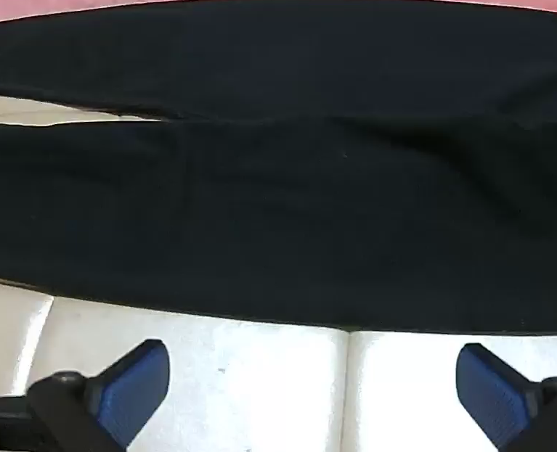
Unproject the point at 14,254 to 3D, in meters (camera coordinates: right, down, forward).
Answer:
(-0.196, 0.021, 0.370)

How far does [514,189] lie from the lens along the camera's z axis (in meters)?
0.33

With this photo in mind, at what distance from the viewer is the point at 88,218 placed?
38.0 centimetres

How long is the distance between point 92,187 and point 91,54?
0.18 metres

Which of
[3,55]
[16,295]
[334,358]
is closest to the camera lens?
[334,358]

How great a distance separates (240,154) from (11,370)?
0.718 feet

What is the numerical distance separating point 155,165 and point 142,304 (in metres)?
0.11

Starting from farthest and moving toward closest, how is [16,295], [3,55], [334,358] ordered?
1. [3,55]
2. [16,295]
3. [334,358]

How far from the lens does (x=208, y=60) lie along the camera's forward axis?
465 millimetres

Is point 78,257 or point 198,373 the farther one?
point 78,257

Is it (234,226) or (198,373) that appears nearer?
(198,373)

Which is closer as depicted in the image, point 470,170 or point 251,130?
point 470,170

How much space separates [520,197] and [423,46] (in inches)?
7.39

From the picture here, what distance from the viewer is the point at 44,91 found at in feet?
1.56

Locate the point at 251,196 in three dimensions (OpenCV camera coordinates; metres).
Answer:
(-0.018, -0.020, 0.368)

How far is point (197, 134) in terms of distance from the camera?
398mm

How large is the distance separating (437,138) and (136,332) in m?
0.23

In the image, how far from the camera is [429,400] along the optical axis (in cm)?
28.9

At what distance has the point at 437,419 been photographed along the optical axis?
28.2cm

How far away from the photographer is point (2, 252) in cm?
37.3

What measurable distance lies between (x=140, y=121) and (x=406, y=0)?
28.4 cm

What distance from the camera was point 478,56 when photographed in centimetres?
43.5

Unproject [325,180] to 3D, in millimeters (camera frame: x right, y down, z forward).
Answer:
(31, -31, 364)
